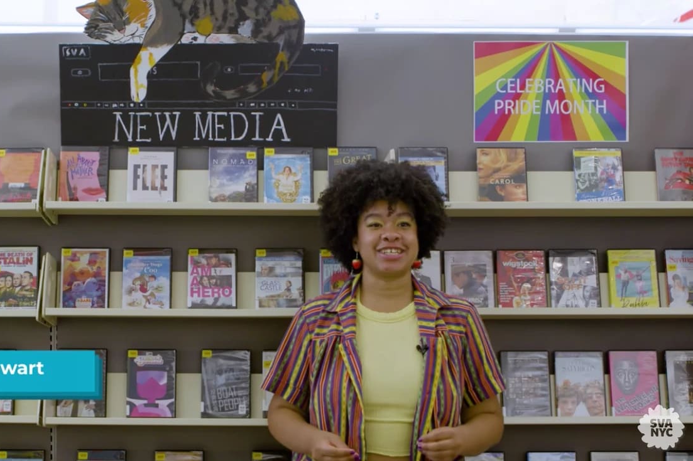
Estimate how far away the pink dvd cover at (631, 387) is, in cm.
305.5
